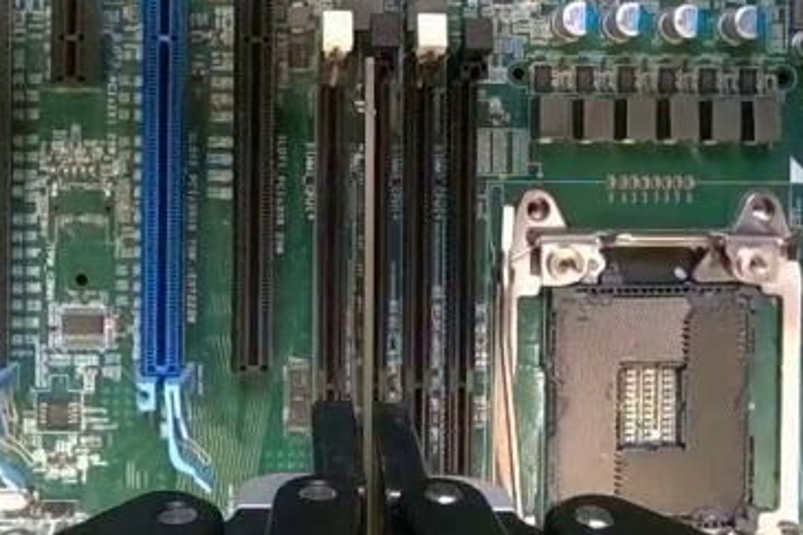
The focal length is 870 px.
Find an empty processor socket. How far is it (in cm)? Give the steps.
Position in the image: (650, 375)
Edge pixels: (541, 370), (800, 375)
Size in pixels = sqrt((800 - 541)**2 + (375 - 370)**2) = 259 px
True size ~ 6.5 cm
Depth = focal length * true size / size in pixels = 870 * 6.5 / 259 = 21.8 cm
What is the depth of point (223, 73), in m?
0.204
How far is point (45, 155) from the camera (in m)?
0.202
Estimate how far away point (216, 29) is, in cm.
20.4
